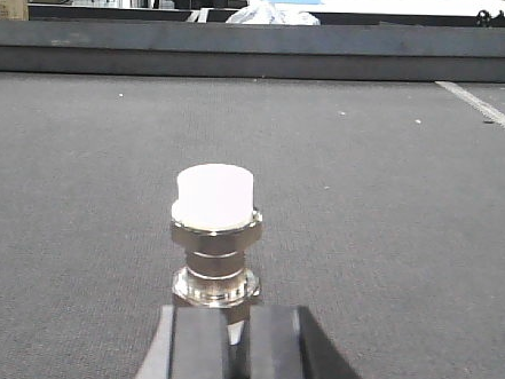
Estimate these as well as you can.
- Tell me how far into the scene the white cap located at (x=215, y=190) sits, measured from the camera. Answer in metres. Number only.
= 0.281
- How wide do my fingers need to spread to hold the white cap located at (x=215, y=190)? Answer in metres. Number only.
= 0.038
